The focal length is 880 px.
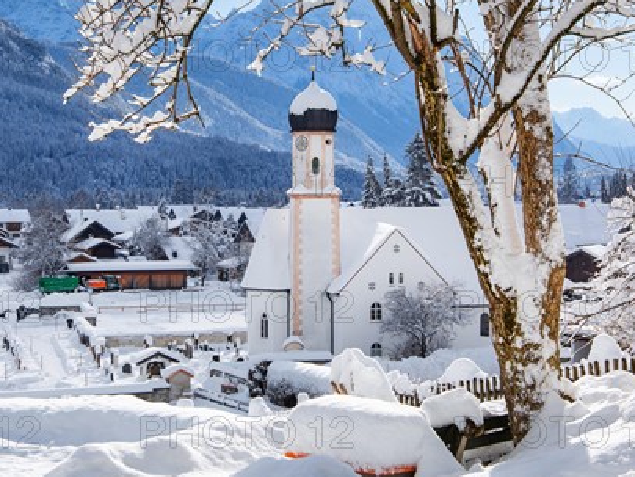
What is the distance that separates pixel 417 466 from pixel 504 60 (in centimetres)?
284

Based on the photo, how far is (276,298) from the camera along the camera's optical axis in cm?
3796

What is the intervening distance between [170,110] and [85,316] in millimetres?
44017

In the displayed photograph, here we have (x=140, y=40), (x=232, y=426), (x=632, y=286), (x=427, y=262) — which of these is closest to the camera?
(x=140, y=40)

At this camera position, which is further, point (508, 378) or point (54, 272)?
point (54, 272)

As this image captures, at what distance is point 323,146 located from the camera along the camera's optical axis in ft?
126

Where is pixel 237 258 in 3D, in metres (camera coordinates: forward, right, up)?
(78.29, -7.10, -1.73)

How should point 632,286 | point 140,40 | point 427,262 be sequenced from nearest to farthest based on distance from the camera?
point 140,40 < point 632,286 < point 427,262

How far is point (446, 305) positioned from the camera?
36.4 meters

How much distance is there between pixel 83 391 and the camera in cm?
2190

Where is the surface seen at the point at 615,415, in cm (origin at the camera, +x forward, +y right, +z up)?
(594, 198, -117)

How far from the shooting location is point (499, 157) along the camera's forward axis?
6.77 m

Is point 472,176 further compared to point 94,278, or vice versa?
point 94,278

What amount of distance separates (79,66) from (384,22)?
2262 mm

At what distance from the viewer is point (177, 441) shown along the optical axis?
24.1ft

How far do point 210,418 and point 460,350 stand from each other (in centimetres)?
2796

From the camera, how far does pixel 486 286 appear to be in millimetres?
6481

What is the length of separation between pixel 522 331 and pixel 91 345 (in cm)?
3291

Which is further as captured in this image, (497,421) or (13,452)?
(13,452)

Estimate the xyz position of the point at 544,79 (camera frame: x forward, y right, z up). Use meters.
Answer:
(6.59, 1.68, 1.18)

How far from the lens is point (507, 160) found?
6823mm

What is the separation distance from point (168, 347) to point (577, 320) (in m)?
28.2

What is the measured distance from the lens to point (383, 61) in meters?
6.89
